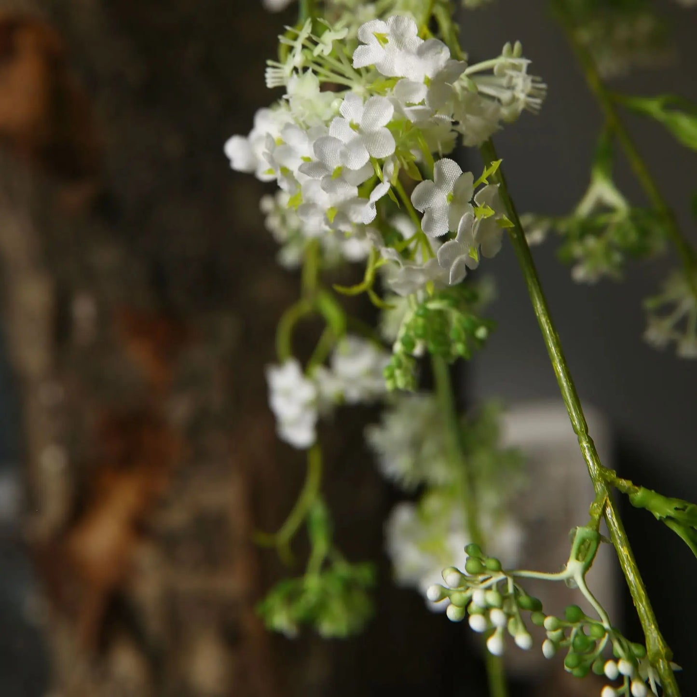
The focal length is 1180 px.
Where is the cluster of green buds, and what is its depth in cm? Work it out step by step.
Pixel: (322, 588)
Edges: (295, 635), (323, 502)
Span in pixels = √((323 - 295)² + (635 - 502)²) = 136 px
Physical span ≈ 3.8 cm
Distance from the camera = focal length × physical span / span in pixels = 1180 × 3.8 / 136 = 33.0 cm
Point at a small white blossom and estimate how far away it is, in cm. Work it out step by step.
Pixel: (293, 403)
Edges: (283, 363), (304, 449)
Span in pixels = √((304 - 283)² + (449 - 363)²) = 89 px
Physical span ≈ 2.5 cm
Distance from the camera = focal length × physical span / span in pixels = 1180 × 2.5 / 89 = 33.1 cm
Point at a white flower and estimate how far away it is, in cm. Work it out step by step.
Pixel: (435, 542)
Edges: (386, 545), (520, 535)
Span in pixels = √((520 - 386)² + (545 - 535)²) = 134 px
Physical span ≈ 4.2 cm
Distance from the camera = focal length × physical span / span in pixels = 1180 × 4.2 / 134 = 37.0 cm
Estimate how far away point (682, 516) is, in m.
0.22
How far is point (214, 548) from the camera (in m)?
0.47
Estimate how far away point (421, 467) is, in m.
0.37
